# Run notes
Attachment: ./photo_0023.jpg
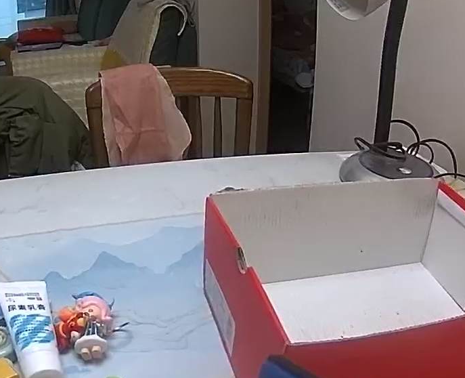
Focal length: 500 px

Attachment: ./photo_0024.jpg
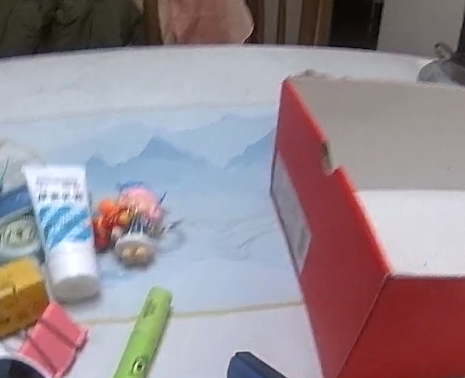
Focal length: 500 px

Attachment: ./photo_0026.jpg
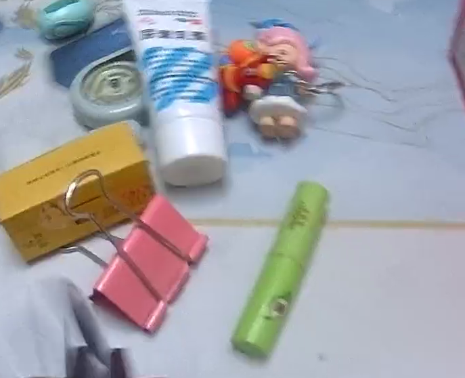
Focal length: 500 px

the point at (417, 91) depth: 288 mm
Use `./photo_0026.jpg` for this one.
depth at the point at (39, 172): 214 mm
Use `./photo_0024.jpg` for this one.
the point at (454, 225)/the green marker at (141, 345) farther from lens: the point at (454, 225)
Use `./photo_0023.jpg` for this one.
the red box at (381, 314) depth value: 494 mm
